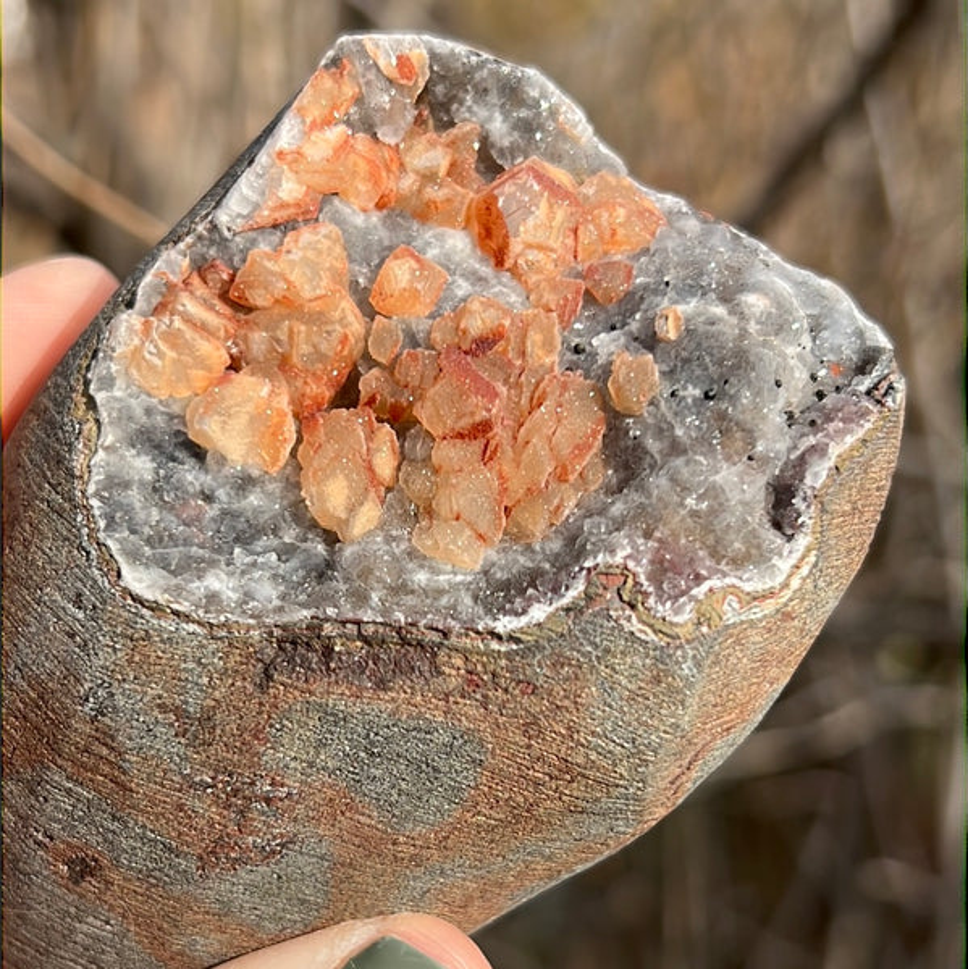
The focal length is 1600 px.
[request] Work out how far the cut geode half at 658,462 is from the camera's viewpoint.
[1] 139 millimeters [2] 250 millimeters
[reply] [1] 139 millimeters
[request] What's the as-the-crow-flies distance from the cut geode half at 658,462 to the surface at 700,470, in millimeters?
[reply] 4 millimeters
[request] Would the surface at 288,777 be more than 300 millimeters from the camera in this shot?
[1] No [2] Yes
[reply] [1] No
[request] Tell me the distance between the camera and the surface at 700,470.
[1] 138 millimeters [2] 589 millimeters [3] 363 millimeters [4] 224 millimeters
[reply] [1] 138 millimeters
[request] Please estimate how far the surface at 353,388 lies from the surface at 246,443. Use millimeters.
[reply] 12 millimeters
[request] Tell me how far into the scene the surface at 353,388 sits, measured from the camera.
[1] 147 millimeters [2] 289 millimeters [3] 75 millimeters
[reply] [1] 147 millimeters
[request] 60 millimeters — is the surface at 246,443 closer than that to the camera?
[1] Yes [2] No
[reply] [2] No
